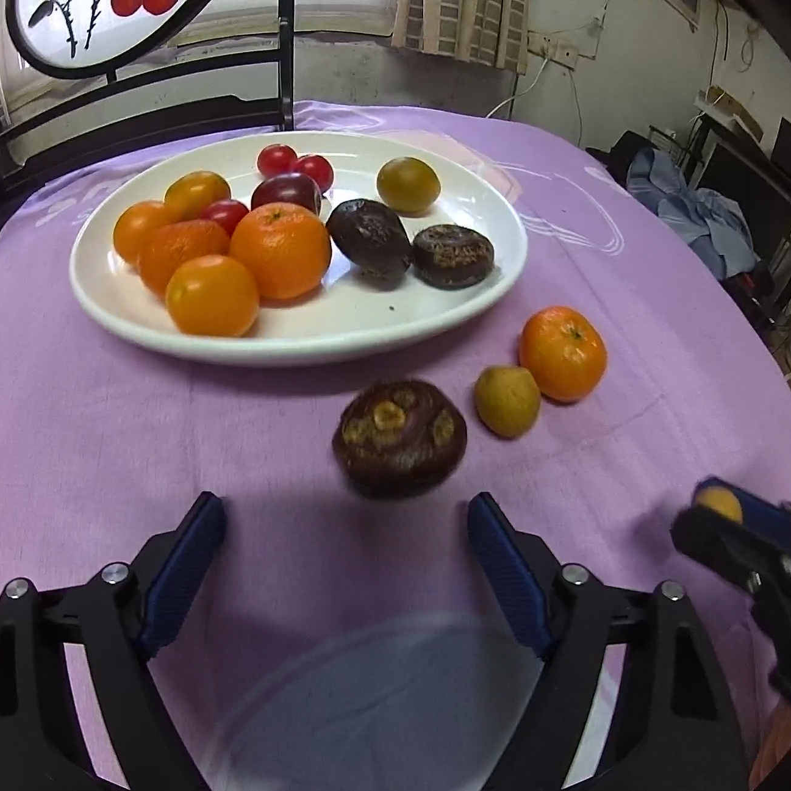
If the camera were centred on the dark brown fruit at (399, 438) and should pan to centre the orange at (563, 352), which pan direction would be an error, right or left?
Left
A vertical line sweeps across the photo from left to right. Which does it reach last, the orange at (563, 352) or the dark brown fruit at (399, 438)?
The orange
